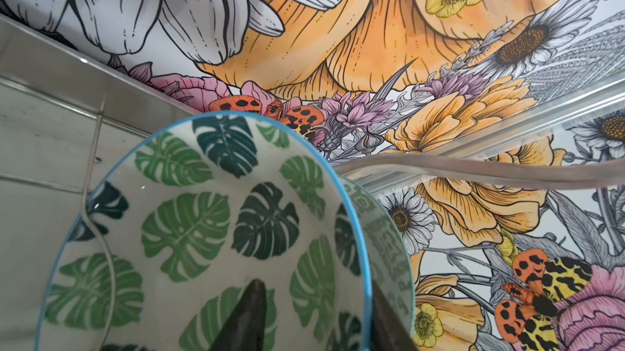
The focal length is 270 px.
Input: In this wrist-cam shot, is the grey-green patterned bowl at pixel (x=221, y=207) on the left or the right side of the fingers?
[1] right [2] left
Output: [2] left
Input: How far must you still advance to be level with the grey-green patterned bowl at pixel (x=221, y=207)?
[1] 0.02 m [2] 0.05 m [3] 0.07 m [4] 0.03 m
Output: [2] 0.05 m
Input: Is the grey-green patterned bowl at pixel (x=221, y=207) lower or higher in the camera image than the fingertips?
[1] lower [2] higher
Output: [2] higher
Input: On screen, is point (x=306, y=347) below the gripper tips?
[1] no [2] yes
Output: [2] yes
